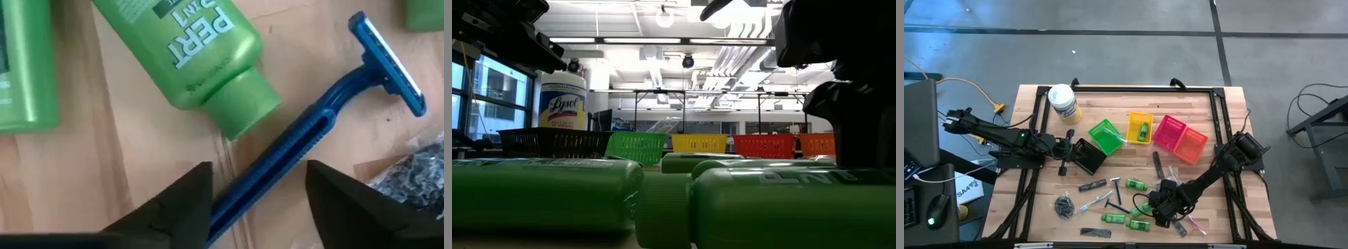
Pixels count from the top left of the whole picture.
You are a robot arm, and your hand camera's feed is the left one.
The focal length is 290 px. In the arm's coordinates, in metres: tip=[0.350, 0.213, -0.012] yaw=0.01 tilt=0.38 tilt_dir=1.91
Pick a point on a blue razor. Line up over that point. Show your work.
Blue razor: pixel (328, 113)
Where the gripper would land: (265, 170)
Error right in the picture ≈ 0.021 m
Error up in the picture ≈ 0.021 m
Picture right, in the arm's axes = (cos(yaw), sin(yaw)) = (cos(0.01), sin(0.01)) = (1.000, 0.010)
Picture up, in the arm's axes = (-sin(yaw), cos(yaw)) = (-0.010, 1.000)
Move = error right * picture right + error up * picture up = 0.021 * (1.000, 0.010) + 0.021 * (-0.010, 1.000) = (0.021, 0.021) m
Goal = tip + move = (0.350, 0.213) + (0.021, 0.021) = (0.371, 0.234) m
Length of the move = sqrt(0.021^2 + 0.021^2) = 0.030 m
Lined up before the move (within 0.02 m)? 0.030 >= 0.02, so no
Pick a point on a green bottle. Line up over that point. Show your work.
Green bottle: pixel (188, 43)
Where the gripper would land: (265, 170)
Error right in the picture ≈ -0.021 m
Error up in the picture ≈ 0.040 m
Picture right, in the arm's axes = (cos(yaw), sin(yaw)) = (cos(0.01), sin(0.01)) = (1.000, 0.010)
Picture up, in the arm's axes = (-sin(yaw), cos(yaw)) = (-0.010, 1.000)
Move = error right * picture right + error up * picture up = -0.021 * (1.000, 0.010) + 0.040 * (-0.010, 1.000) = (-0.021, 0.040) m
Goal = tip + move = (0.350, 0.213) + (-0.021, 0.040) = (0.329, 0.253) m
Length of the move = sqrt((-0.021)^2 + 0.040^2) = 0.045 m
Lined up before the move (within 0.02 m)? 0.045 >= 0.02, so no
